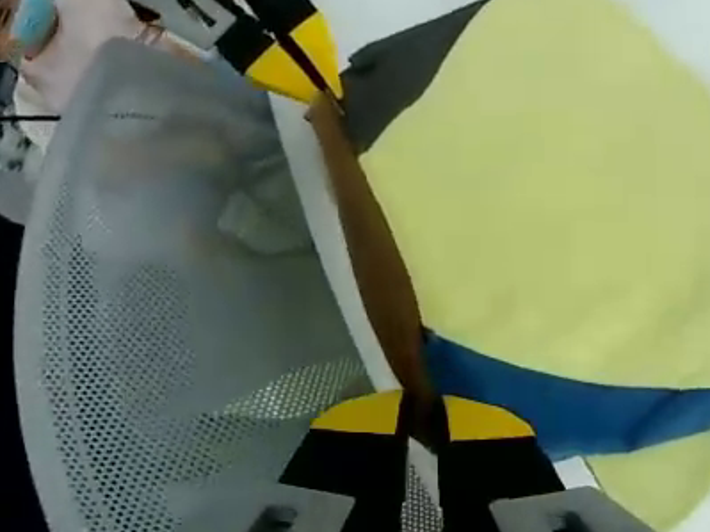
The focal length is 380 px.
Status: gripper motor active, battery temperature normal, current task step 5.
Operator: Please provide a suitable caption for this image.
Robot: Grippers with yellow and black tips hold a strip of brown material beside a grey perforated container.
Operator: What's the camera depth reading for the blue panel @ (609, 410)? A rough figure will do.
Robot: 13cm
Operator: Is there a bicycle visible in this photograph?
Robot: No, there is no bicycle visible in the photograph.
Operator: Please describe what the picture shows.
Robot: The picture shows two grippers with yellow and black tips at either end of a brown strip of material, with a grey perforated container on the left and a pale yellow, blue and dark grey surface on the right.
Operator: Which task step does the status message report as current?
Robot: Step 5.
